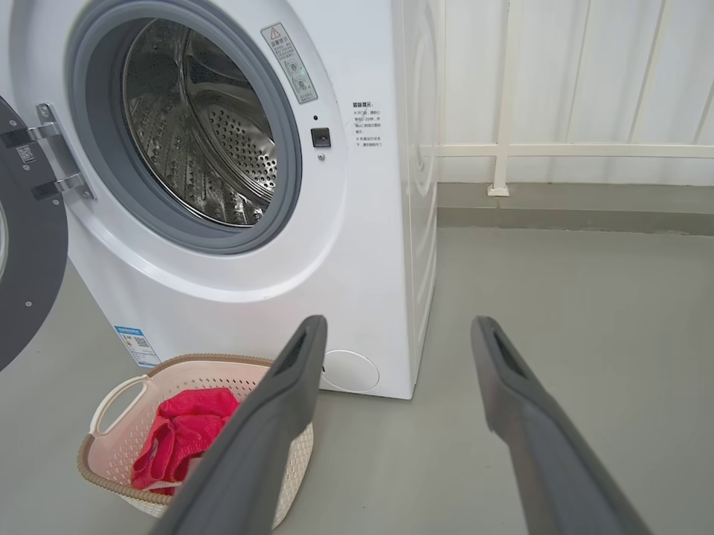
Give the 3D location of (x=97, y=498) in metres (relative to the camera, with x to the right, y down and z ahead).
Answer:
(-0.383, 0.341, 0.555)

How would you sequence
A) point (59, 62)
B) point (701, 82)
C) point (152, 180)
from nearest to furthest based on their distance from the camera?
point (59, 62)
point (152, 180)
point (701, 82)

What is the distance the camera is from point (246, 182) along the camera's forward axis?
32.29 inches

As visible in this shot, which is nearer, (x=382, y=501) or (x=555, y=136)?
(x=382, y=501)

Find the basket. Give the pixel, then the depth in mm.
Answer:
(123, 438), 537 mm

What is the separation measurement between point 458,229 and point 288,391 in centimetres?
114.1

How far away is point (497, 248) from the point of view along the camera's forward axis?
1.03 m

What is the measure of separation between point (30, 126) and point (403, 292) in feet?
1.74

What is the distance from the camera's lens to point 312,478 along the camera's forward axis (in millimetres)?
532

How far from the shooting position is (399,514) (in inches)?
18.46

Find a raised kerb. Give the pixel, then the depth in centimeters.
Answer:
[655, 212], 97.1 centimeters

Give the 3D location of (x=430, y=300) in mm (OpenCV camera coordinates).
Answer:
(162, 74, 806)

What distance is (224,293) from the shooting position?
23.26 inches

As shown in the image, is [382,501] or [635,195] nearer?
[382,501]

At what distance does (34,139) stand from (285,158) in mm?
333

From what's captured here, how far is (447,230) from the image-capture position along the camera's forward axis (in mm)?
1157

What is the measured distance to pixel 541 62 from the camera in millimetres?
1010

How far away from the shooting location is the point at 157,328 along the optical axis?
2.208 ft

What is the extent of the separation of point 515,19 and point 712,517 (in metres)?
1.12
